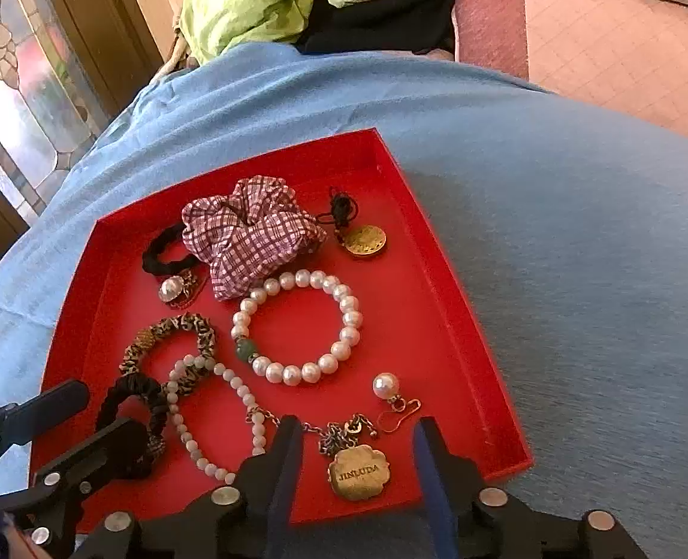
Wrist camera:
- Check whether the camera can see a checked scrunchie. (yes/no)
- Yes
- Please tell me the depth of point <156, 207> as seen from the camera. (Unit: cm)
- 26.3 centimetres
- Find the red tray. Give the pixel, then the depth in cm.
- <458, 301>, 15.3 centimetres
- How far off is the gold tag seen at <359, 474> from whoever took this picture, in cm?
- 13.2 centimetres
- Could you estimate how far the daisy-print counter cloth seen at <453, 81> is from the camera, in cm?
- I can't tell, because I don't see any daisy-print counter cloth.
